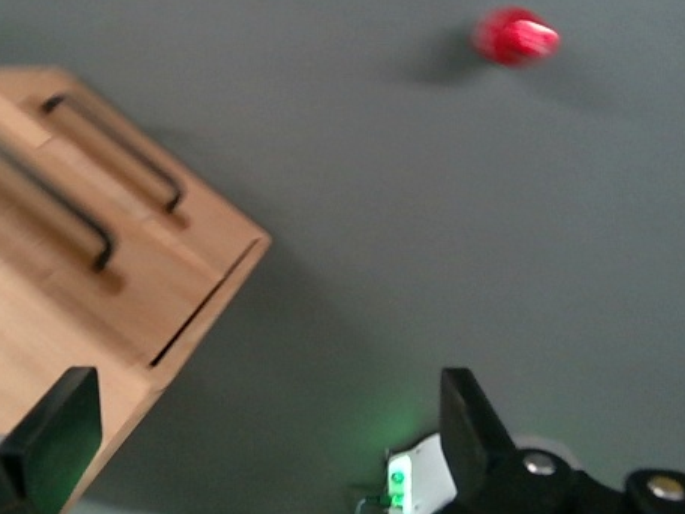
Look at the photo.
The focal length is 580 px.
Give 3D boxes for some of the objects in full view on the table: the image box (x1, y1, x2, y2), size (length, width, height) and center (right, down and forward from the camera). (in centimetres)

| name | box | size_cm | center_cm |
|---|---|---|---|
| red ball | [473, 6, 560, 68] | [5.4, 5.3, 11.7] | [16.1, -20.8, 54.4] |

